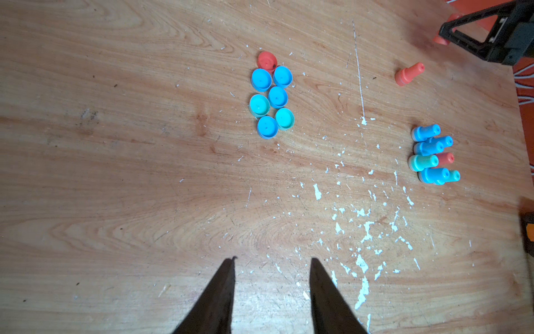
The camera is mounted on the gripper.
Using only one horizontal arrow key, which one, left or right, walks a crosshair from the orange cap @ column 405, row 75 onto the blue cap @ column 262, row 81?
left
A mislabeled point sits on the orange cap @ column 405, row 75 although it was supposed to mark the red cap @ column 267, row 63. Is the mistake an offset to the left or right?
right
